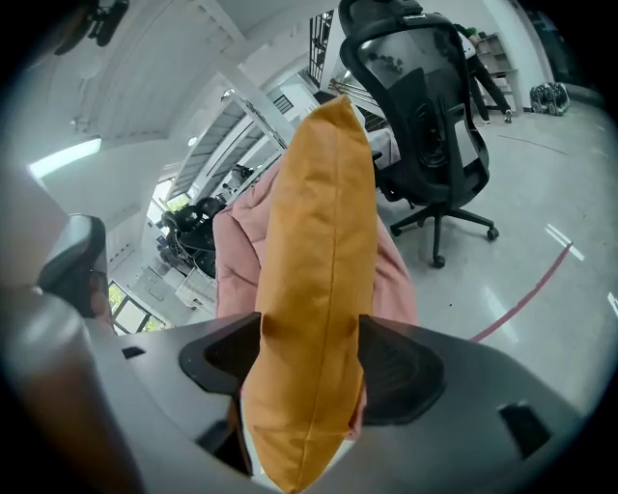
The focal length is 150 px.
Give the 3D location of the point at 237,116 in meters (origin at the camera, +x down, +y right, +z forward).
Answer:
(-1.732, -1.014, 1.481)

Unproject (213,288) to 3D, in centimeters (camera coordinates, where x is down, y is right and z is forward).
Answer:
(62.8, -139.8, 182.1)

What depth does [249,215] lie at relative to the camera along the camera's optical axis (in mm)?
556

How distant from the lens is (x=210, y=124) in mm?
1213

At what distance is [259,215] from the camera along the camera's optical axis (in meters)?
0.540

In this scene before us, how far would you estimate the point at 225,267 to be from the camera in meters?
0.551

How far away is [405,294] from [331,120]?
0.741 ft

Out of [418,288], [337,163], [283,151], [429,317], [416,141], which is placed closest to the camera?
[337,163]

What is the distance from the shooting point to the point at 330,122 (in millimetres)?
121

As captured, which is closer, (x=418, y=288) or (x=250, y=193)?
(x=250, y=193)

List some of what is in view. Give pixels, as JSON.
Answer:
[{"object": "pillow", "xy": [320, 242]}]

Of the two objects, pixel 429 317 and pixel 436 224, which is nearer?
pixel 429 317

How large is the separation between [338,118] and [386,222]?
3.640 feet

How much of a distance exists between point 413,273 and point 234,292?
2.868 feet

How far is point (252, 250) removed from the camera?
609 mm

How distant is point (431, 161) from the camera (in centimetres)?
42.1

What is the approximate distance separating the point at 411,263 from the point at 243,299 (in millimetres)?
865

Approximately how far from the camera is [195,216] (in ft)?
2.787
